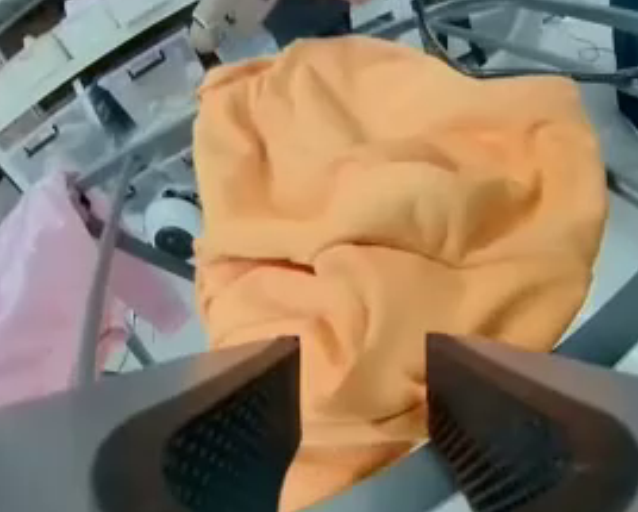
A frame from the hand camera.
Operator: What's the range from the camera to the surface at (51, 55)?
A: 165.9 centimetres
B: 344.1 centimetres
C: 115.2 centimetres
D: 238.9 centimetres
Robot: C
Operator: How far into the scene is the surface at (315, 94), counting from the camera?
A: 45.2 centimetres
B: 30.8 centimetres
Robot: B
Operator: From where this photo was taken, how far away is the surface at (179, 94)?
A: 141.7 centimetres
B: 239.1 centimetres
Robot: A
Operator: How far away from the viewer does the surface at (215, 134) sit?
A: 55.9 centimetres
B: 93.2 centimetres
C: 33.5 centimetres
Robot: C
